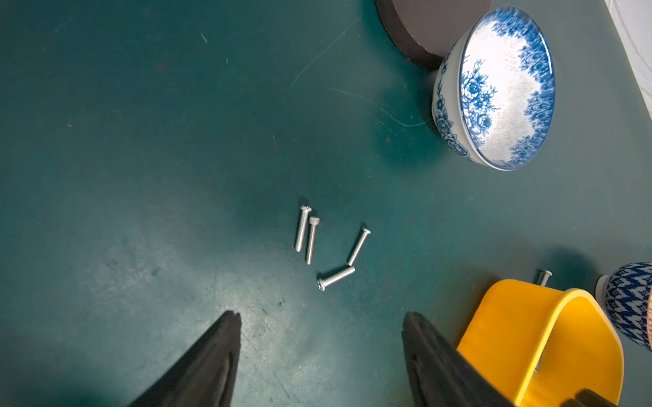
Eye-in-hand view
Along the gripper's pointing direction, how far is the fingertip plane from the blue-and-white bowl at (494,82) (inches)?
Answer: 7.0in
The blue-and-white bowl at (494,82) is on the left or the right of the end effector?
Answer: right
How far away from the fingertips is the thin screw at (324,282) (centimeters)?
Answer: 8.7cm
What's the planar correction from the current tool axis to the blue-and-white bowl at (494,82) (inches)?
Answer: right by 6.5in, up by 3.2in
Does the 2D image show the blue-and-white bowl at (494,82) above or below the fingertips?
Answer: above
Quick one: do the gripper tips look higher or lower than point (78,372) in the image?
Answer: higher
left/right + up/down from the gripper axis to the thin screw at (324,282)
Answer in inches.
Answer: right by 0.1in, down by 2.0in
